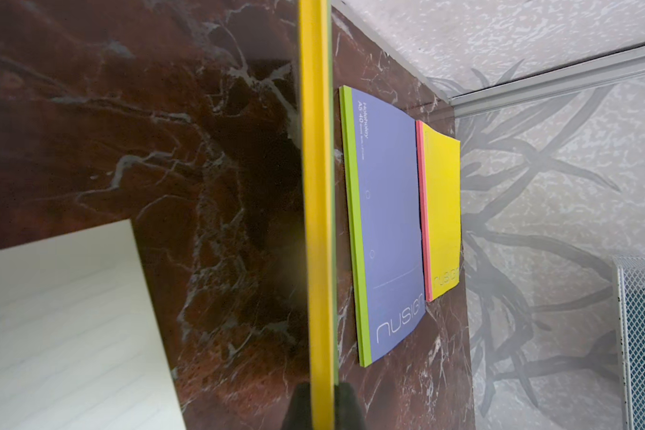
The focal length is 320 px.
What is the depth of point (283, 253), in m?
0.195
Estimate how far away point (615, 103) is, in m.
0.505
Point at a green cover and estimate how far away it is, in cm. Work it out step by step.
Position in the image: (351, 169)
Opposite edges: (345, 86), (365, 365)
Span in the image = sqrt((365 - 345)^2 + (365 - 86)^2) = 280 px
True span ≈ 21.2 cm
Distance from the camera = focal length * true span / span in the image = 320 * 21.2 / 280 = 24.2 cm
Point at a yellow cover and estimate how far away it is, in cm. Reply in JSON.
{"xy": [436, 147], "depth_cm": 44.0}
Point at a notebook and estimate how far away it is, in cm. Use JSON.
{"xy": [380, 129], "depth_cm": 29.7}
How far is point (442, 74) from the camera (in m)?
0.518
